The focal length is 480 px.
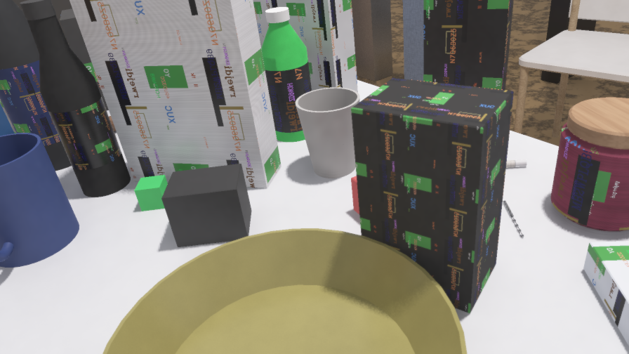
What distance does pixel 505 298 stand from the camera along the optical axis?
382mm

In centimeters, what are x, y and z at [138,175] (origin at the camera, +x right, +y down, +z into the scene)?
(-22.7, -0.1, 61.5)

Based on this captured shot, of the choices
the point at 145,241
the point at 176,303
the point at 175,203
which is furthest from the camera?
the point at 145,241

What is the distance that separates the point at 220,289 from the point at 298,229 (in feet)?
0.270

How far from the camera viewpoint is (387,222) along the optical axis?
37.6cm

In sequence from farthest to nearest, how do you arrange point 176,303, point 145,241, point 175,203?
point 145,241 → point 175,203 → point 176,303

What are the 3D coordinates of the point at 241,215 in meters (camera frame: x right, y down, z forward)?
(-0.073, 0.039, 0.473)

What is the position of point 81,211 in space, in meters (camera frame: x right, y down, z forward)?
(-0.281, 0.041, 0.575)

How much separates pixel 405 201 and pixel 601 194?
0.192 meters

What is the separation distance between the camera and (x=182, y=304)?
1.261 feet

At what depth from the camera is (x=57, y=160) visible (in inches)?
26.46

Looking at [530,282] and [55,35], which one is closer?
[530,282]

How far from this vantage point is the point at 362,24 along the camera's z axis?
282.6cm

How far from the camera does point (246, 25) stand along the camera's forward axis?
1.633 feet

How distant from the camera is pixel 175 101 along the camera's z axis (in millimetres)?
540

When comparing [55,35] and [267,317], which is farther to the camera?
[55,35]

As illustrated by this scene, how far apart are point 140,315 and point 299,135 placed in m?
0.365

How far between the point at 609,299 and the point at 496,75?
10.38 inches

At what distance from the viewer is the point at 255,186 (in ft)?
1.879

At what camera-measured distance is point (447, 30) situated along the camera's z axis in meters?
0.523
